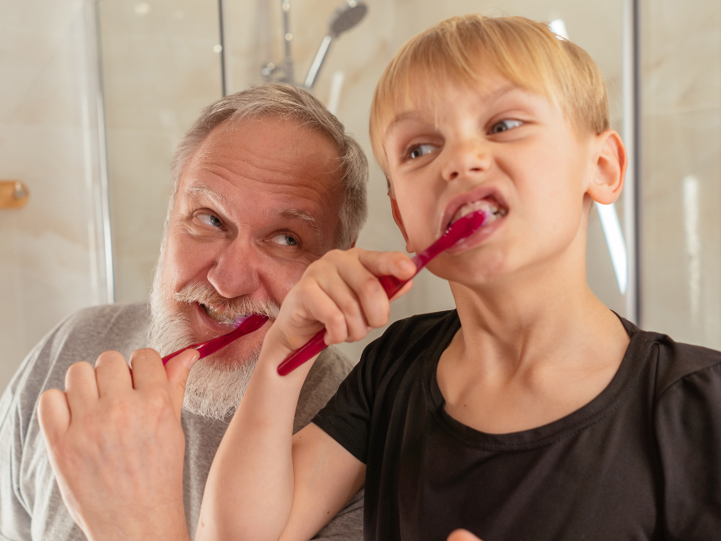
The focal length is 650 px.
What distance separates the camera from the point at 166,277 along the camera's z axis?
90cm

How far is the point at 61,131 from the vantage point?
1.46 m

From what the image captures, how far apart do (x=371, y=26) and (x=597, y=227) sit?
73 centimetres

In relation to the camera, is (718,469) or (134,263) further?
(134,263)

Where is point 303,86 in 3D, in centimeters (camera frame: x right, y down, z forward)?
(-14, -43, 153)

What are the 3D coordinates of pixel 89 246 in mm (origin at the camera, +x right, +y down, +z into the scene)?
(-659, -58, 1544)

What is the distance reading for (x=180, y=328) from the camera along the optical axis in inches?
34.3

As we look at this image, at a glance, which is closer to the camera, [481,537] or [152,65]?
[481,537]

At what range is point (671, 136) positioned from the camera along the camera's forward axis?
3.50 ft

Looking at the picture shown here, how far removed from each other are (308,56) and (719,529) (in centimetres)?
139

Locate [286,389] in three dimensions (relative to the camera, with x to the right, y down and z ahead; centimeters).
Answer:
(-6, 10, 55)

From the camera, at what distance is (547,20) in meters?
1.12

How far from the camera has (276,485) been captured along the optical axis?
552mm

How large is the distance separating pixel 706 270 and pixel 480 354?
2.30 feet

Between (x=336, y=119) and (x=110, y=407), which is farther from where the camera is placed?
(x=336, y=119)

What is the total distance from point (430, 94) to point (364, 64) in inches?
41.4

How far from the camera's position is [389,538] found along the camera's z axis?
0.59 m

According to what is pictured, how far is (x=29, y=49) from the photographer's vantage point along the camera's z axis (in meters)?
1.41

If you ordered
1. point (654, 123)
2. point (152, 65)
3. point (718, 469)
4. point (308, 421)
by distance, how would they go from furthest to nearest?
point (152, 65) > point (654, 123) > point (308, 421) > point (718, 469)

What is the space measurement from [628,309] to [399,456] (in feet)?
2.02

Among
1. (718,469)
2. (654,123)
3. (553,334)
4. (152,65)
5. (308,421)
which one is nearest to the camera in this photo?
(718,469)

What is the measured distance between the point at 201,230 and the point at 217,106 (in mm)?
181

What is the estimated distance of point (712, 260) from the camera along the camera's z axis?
1.09m
